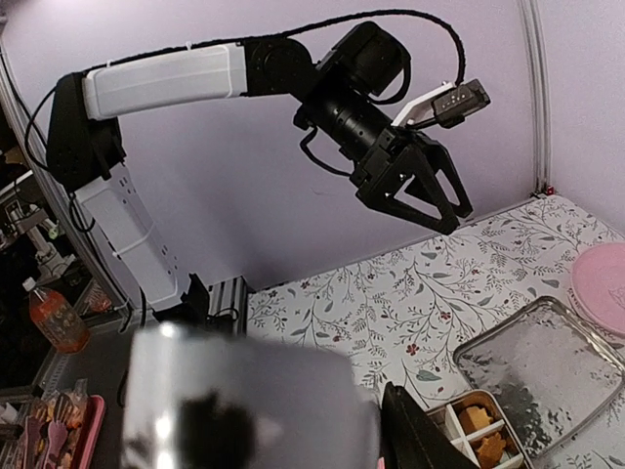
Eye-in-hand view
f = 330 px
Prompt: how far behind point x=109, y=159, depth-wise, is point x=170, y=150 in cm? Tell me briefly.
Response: Close to 23.0 cm.

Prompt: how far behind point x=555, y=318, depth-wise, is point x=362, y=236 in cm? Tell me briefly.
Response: Close to 31.8 cm.

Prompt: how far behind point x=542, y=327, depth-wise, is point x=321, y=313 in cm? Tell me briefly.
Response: Close to 17.2 cm.

